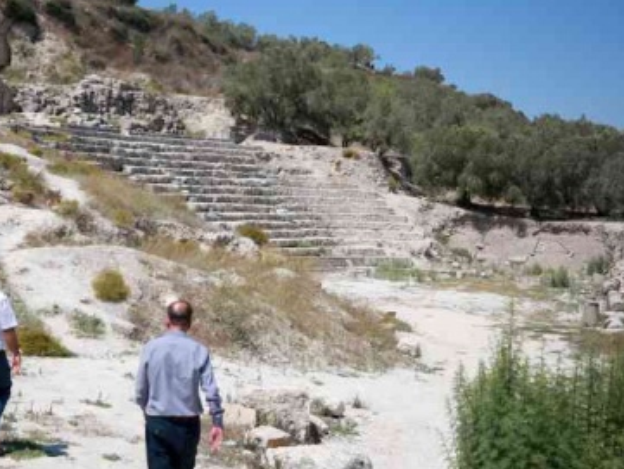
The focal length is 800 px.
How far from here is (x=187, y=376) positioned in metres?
5.12

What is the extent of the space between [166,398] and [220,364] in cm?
645

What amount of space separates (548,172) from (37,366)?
78.2 feet

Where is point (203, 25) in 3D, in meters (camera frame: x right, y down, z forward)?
(-8.33, -15.99, 60.06)

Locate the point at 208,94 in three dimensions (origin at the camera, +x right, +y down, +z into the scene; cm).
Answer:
(-571, -769, 4339)

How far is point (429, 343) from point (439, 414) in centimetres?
470

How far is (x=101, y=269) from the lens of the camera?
1321 cm

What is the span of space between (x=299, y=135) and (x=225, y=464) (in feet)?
104

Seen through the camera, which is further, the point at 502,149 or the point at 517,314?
the point at 502,149

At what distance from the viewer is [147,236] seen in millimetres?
16982

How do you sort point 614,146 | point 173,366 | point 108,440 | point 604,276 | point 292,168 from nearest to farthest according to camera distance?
point 173,366
point 108,440
point 604,276
point 292,168
point 614,146

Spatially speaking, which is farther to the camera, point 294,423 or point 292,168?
point 292,168

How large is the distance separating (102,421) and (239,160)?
69.4 ft

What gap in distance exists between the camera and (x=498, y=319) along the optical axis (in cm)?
1806

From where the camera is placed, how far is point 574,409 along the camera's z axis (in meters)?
5.95

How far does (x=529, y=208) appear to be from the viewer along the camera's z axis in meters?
31.6

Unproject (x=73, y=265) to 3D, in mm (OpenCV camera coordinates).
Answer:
(-3966, 520, 13072)

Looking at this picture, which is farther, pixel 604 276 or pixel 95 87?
pixel 95 87

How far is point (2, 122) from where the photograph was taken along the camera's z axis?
75.1 feet

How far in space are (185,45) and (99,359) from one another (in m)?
43.1

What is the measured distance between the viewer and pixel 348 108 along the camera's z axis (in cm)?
3732

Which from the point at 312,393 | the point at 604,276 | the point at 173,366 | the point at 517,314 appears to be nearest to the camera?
the point at 173,366

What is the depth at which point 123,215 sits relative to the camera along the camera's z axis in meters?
17.2
